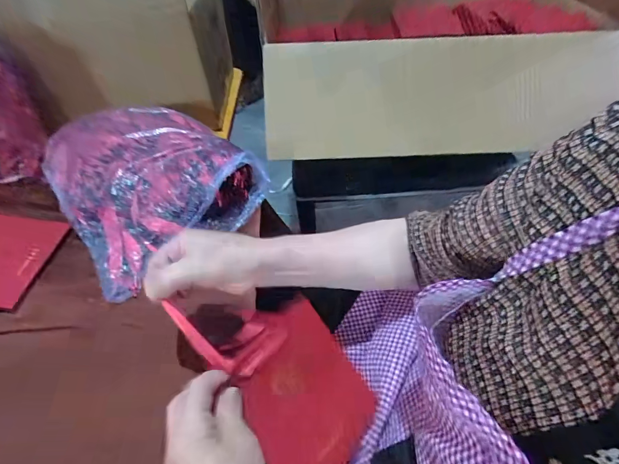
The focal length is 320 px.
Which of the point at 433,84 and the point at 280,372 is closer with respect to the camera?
the point at 280,372

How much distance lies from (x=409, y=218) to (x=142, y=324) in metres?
0.362

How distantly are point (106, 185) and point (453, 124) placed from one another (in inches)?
29.32

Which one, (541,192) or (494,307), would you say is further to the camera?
(494,307)

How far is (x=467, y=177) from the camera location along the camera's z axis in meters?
0.670

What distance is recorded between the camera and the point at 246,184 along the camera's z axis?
53.9 centimetres

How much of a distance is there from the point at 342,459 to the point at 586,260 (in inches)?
10.89

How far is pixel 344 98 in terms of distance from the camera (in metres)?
0.652

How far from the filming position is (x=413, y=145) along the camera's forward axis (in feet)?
2.777

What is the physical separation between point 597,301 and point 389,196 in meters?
0.545

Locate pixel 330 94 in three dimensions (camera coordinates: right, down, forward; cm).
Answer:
(4.0, -26.8, 62.9)

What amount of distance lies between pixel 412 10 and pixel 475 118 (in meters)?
0.387

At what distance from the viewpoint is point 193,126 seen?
559mm

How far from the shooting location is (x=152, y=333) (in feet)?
1.348

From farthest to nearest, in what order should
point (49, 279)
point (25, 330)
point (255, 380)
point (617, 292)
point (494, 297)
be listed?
1. point (49, 279)
2. point (25, 330)
3. point (255, 380)
4. point (494, 297)
5. point (617, 292)

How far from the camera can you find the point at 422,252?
35.9 centimetres

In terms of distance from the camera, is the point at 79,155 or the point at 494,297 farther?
the point at 79,155

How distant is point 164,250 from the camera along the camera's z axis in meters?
0.317

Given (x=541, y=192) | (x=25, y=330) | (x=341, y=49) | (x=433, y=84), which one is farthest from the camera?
(x=433, y=84)

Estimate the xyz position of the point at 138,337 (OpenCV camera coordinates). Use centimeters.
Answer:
(-21.5, 13.2, 40.7)

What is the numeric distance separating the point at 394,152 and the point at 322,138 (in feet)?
0.693

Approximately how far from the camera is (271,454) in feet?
0.927

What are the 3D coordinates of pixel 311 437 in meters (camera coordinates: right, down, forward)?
(0.002, 0.197, 0.311)
